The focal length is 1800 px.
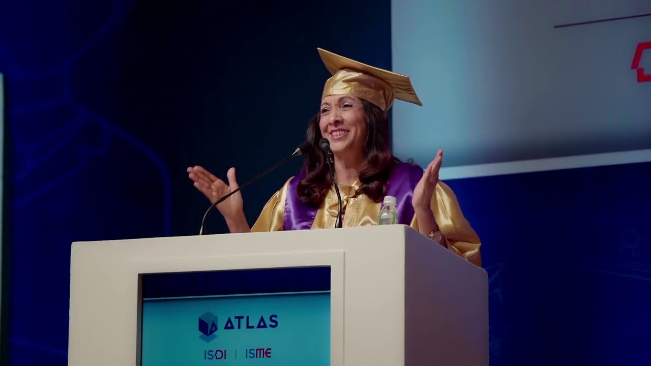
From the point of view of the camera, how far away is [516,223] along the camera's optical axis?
6.77 metres

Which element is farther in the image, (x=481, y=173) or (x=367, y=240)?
(x=481, y=173)

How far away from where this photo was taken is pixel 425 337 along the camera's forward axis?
3.58 m

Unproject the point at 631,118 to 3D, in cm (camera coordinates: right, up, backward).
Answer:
(109, 23, -641)

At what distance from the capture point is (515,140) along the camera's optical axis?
6800mm

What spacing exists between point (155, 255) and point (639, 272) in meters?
2.94

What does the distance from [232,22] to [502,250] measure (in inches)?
83.4

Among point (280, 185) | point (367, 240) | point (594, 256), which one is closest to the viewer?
point (367, 240)

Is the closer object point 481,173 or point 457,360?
point 457,360

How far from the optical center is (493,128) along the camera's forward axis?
6906mm

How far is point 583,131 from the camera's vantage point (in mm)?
6564

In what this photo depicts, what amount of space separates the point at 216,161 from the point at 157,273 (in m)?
4.50

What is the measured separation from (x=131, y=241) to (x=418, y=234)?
0.62 m

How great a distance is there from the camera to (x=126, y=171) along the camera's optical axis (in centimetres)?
807

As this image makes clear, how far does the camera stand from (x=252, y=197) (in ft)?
26.2

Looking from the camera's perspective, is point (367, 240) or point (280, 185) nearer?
point (367, 240)

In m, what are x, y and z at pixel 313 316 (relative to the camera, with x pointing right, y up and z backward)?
(-0.02, -0.26, -3.51)

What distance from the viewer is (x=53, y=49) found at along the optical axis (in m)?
7.56

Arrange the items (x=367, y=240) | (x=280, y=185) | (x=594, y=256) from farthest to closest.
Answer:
1. (x=280, y=185)
2. (x=594, y=256)
3. (x=367, y=240)

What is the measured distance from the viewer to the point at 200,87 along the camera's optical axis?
834cm

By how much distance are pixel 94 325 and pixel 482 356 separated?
3.68 feet

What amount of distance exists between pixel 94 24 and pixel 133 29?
14.8 inches

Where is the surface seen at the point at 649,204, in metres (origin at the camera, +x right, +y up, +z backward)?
(1.14, -0.07, -6.32)
